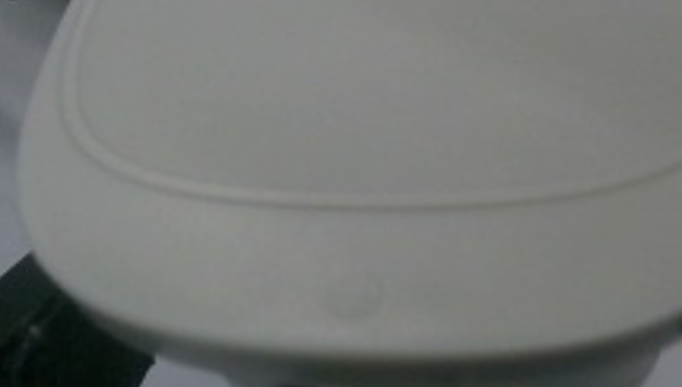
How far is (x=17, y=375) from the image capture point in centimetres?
6.6

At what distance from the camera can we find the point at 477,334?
0.053 meters

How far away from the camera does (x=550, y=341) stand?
0.053 m

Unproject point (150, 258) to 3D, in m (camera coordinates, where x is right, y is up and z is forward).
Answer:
(-0.016, -0.006, 0.060)

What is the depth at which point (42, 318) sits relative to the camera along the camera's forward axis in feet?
0.233

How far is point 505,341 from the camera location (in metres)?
0.053

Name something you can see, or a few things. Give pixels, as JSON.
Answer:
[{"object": "container", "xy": [401, 118]}]

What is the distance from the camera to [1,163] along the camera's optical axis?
235mm

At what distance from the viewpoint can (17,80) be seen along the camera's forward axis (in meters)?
0.260

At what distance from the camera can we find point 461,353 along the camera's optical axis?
2.08 inches
